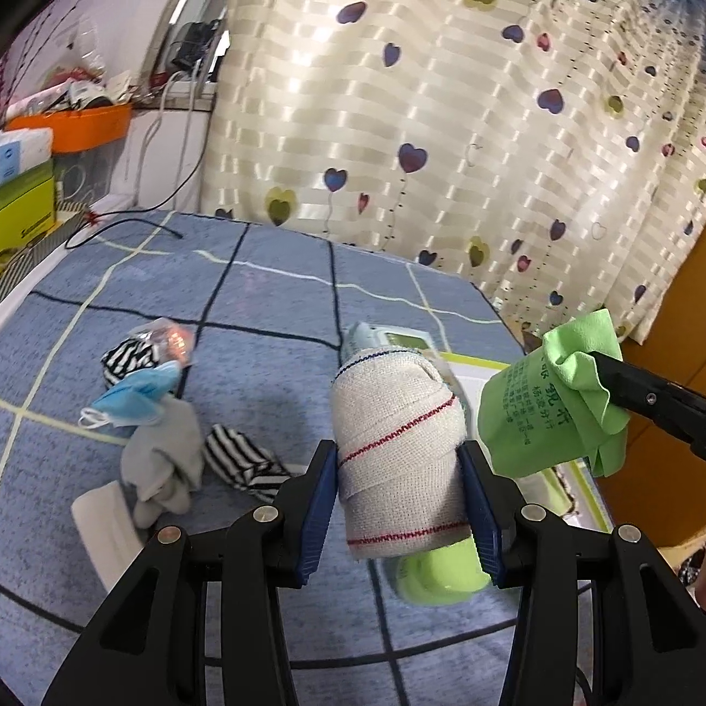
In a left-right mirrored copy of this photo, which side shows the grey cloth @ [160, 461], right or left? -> Right.
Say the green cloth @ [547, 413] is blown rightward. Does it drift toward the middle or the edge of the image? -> The edge.
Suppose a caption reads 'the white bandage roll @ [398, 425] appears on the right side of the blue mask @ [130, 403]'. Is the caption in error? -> No.
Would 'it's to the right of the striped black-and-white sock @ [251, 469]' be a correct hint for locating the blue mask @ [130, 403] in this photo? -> No.
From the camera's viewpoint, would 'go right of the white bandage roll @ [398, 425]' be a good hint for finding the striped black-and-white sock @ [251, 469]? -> No.
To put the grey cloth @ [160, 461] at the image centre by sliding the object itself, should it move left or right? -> Right.
